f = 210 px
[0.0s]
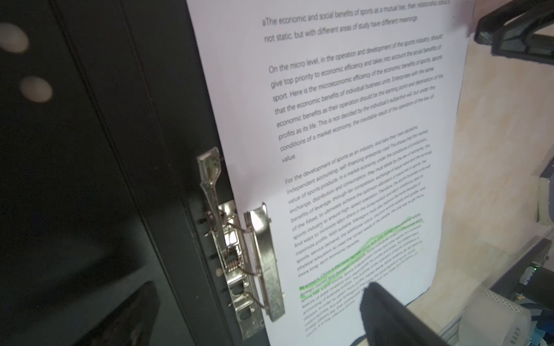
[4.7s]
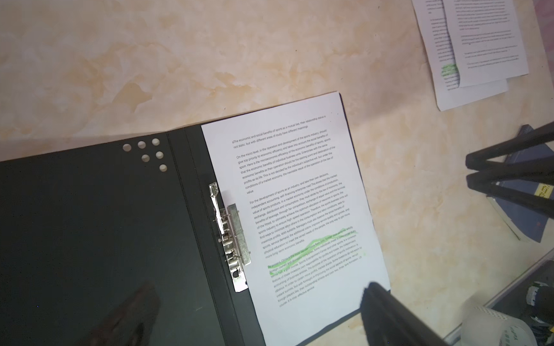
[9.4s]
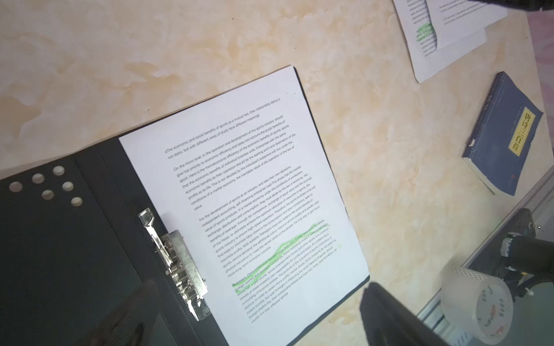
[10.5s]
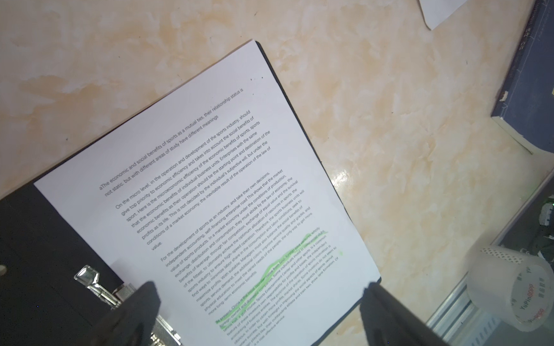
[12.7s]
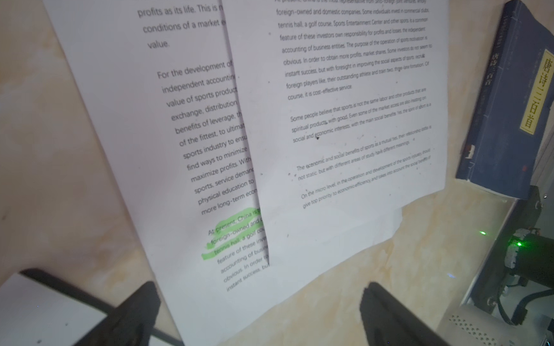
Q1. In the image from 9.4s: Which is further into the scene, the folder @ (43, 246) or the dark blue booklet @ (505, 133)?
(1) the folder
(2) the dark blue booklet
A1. (2)

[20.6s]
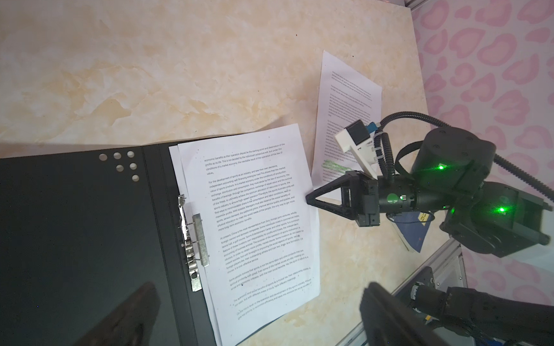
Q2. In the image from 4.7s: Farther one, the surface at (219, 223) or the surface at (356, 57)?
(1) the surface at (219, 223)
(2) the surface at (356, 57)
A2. (2)

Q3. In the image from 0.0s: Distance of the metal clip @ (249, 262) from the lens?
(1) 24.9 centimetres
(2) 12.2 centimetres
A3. (2)

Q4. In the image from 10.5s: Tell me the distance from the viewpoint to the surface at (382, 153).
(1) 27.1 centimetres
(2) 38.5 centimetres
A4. (1)

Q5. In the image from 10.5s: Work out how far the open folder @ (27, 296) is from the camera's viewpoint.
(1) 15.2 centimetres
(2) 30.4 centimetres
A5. (1)

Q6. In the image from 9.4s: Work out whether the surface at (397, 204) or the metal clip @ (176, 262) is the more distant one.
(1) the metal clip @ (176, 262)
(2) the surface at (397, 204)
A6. (2)

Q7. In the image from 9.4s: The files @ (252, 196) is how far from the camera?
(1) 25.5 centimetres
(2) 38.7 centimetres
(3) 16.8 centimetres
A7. (1)

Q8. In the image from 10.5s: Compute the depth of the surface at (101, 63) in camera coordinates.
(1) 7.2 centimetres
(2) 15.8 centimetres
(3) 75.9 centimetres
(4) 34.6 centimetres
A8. (2)

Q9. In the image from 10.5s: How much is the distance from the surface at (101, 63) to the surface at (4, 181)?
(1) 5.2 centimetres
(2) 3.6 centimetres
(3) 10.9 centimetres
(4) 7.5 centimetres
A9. (3)

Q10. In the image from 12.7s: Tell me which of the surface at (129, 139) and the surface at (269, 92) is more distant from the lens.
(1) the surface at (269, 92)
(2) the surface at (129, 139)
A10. (1)

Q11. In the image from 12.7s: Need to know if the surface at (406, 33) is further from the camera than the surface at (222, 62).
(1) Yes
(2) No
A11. (1)

